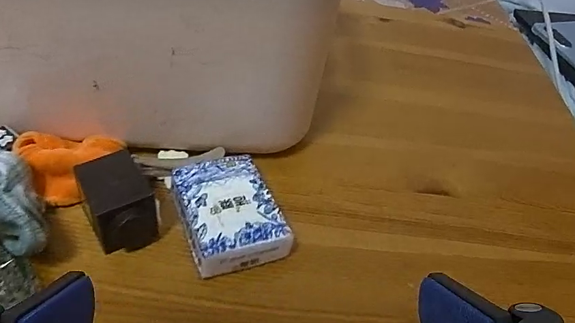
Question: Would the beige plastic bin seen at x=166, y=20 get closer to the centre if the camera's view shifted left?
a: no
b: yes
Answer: b

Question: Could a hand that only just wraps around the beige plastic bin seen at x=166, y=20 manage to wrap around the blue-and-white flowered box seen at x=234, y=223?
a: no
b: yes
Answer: b

